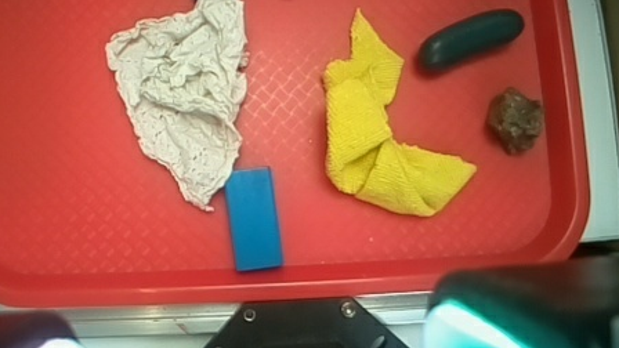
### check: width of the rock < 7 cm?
Yes.

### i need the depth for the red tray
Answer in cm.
29.5 cm.

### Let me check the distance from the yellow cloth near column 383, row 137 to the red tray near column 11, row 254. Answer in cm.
25.1 cm.

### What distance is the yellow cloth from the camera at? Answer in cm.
27.3 cm.

